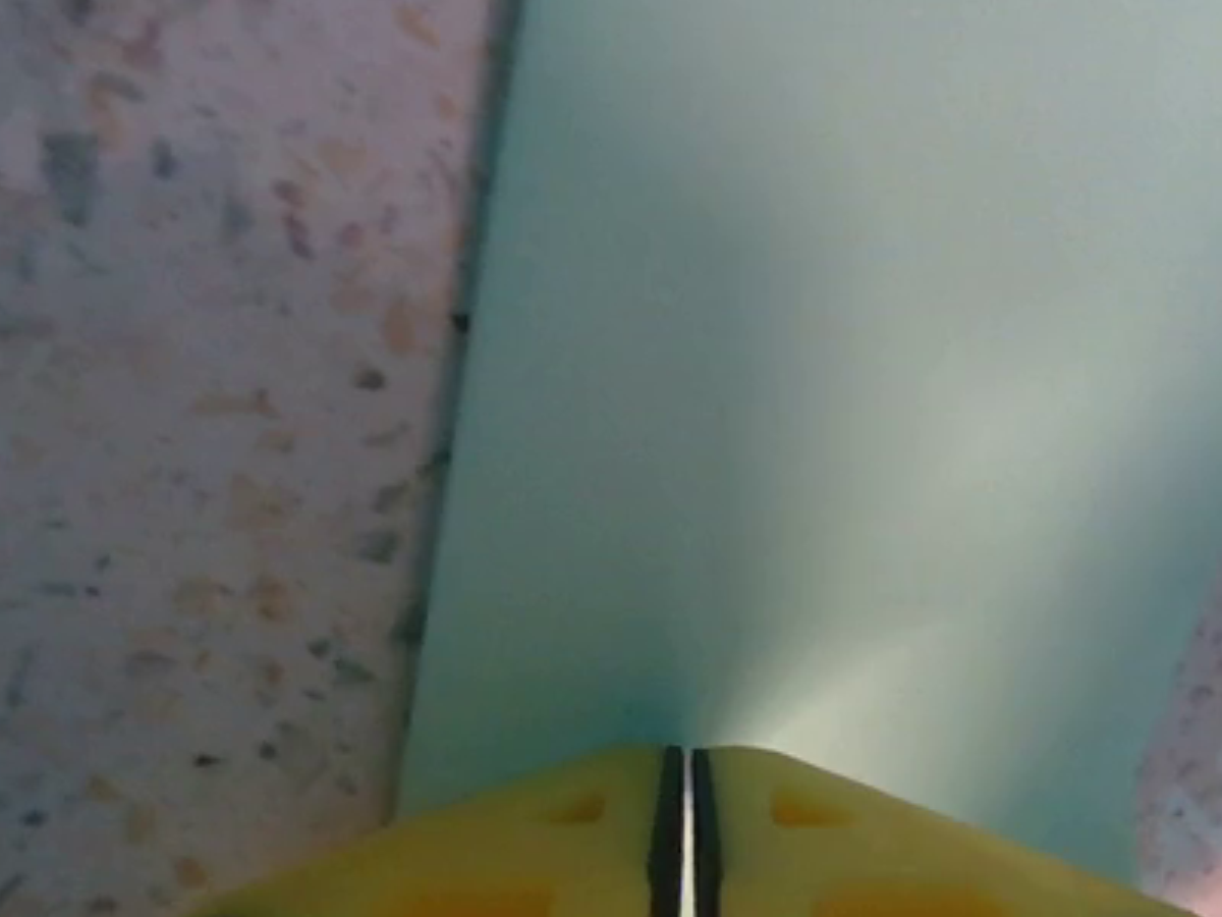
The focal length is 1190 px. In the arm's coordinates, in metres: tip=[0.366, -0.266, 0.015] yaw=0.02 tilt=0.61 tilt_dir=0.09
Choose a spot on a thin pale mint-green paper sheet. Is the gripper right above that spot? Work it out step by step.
Thin pale mint-green paper sheet: pixel (966, 10)
Spot straight below the gripper: (660, 769)
Gap right in the image ≈ 0.025 m
Gap up in the image ≈ 0.057 m
Image right, in the arm's axes = (cos(yaw), sin(yaw)) = (cos(0.02), sin(0.02)) = (1.000, 0.020)
Image up, in the arm's axes = (-sin(yaw), cos(yaw)) = (-0.020, 1.000)
Move = gap right × image right + gap up × image up = 0.025 × (1.000, 0.020) + 0.057 × (-0.020, 1.000) = (0.024, 0.058) m
Target = tip + move = (0.366, -0.266) + (0.024, 0.058) = (0.390, -0.208) m
Distance to move = √(0.024² + 0.058²) = 0.063 m
Lined up (within 0.02 m)? 0.063 ≥ 0.02, so no
